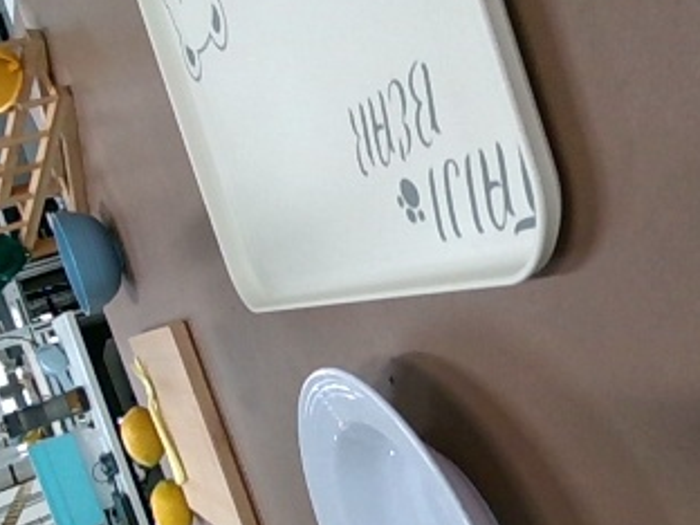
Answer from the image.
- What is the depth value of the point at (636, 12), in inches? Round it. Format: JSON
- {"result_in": 9}
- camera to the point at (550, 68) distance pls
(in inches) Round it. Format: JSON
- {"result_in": 10}
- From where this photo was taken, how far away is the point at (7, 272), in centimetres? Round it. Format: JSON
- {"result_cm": 123}
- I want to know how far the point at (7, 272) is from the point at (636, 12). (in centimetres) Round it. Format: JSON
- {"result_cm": 114}
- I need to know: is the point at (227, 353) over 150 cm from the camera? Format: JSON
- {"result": false}
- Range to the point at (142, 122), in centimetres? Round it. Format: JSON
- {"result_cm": 78}
